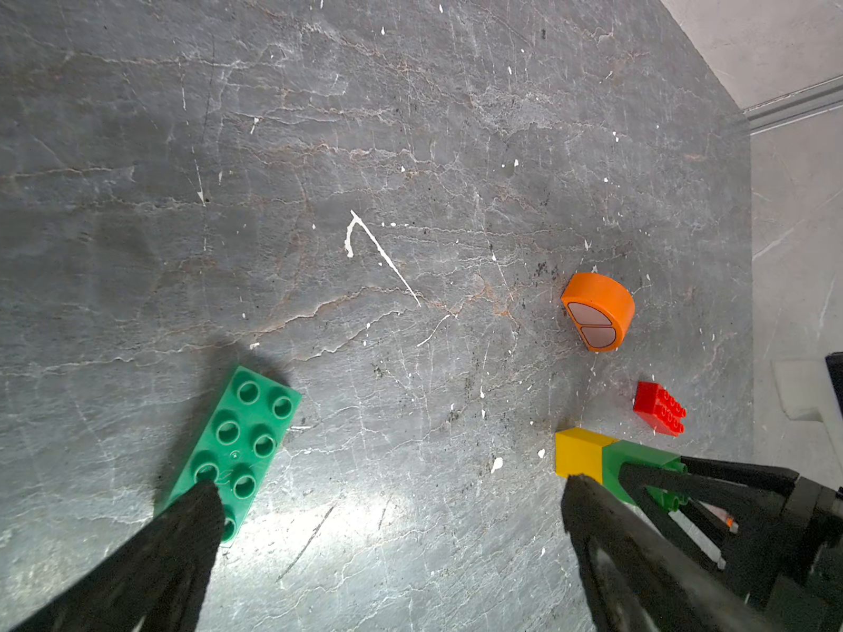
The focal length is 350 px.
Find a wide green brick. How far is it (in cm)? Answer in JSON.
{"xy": [238, 448], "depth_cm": 14.9}
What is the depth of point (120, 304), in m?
0.144
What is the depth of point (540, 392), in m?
0.288
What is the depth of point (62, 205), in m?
0.136
